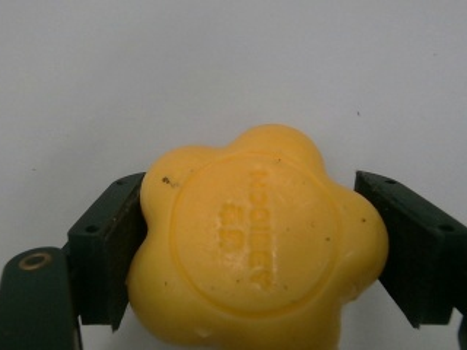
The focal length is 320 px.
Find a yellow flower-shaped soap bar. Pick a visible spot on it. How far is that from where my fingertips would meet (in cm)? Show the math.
Where the fingertips would meet: pixel (244, 196), depth ≈ 11.4 cm
Yellow flower-shaped soap bar: pixel (263, 251), depth ≈ 6.5 cm
Ahead = object depth − fingertip depth = 6.5 − 11.4 = -4.9 cm
Right of the fingertips ≈ 0.0 cm
Down from the fingertips ≈ 0.8 cm
Straight-line distance = √(ahead² + right² + down²) = √((-4.9)² + 0.0² + 0.8²) = 5.0 cm
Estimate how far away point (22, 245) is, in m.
0.115
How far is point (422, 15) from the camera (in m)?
0.142
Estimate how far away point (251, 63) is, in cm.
13.6
